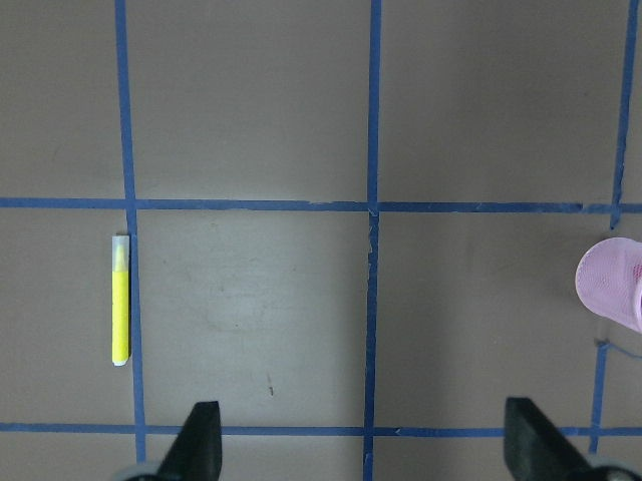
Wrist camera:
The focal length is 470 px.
Say the depth of the surface at 98,401. Use m. Just the number. -> 0.489
Say the depth of the surface at 560,129. Use m. Just the number. -> 0.455
Say the depth of the surface at 25,454. Use m. Just the number. -> 0.497
